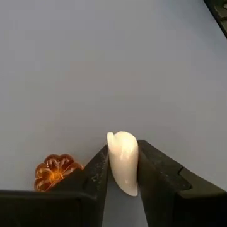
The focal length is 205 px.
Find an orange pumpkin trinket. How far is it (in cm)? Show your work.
Location: (56, 171)
Edges: (35, 180), (72, 158)
Size in the image = √((72 - 35)² + (180 - 158)²) = 43 px
Real size ≈ 2.1 cm
Distance = focal length × real size / size in the image = 205 × 2.1 / 43 = 10.0 cm
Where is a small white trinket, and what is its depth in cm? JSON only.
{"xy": [123, 158], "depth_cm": 9.7}
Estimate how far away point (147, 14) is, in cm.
15.0
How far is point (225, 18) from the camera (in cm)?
15.0
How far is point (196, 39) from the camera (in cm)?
14.6
